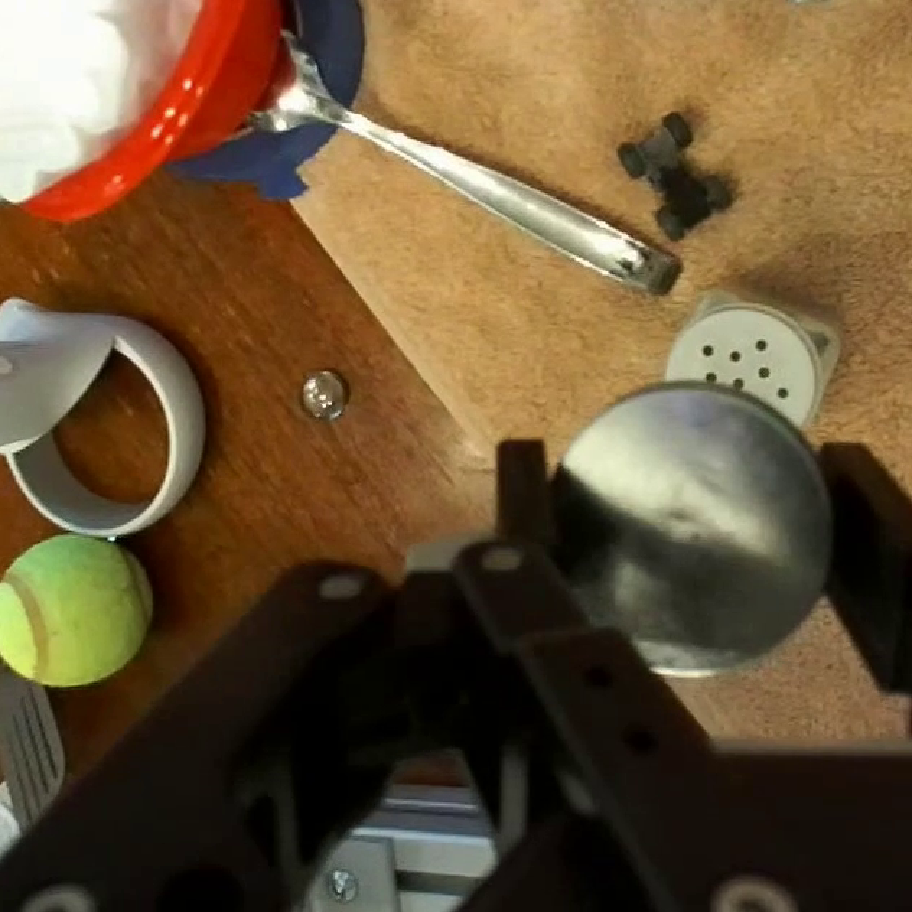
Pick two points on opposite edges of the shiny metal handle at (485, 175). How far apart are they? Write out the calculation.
Physical span ≈ 15.3 cm
Edge pixels: (286, 92), (661, 249)
Span in the image = √((661 - 286)² + (249 - 92)²) = 407 px
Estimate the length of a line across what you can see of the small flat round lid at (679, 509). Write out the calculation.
Physical span ≈ 4.4 cm
Edge pixels: (591, 421), (797, 627)
Span in the image = √((797 - 591)² + (627 - 421)²) = 291 px
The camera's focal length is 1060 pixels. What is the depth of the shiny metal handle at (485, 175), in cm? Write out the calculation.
Depth = focal length × physical span / span in the image = 1060 × 15.3 / 407 = 39.8 cm
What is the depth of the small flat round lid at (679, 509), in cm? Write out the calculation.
Depth = focal length × physical span / span in the image = 1060 × 4.4 / 291 = 16.0 cm
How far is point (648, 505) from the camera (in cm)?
16.6
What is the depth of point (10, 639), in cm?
43.8
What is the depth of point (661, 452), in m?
0.167
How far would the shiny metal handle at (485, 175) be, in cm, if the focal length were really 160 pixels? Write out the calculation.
Depth = focal length × physical span / span in the image = 160 × 15.3 / 407 = 6.0 cm
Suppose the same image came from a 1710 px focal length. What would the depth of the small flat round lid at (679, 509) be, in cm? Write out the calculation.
Depth = focal length × physical span / span in the image = 1710 × 4.4 / 291 = 25.9 cm
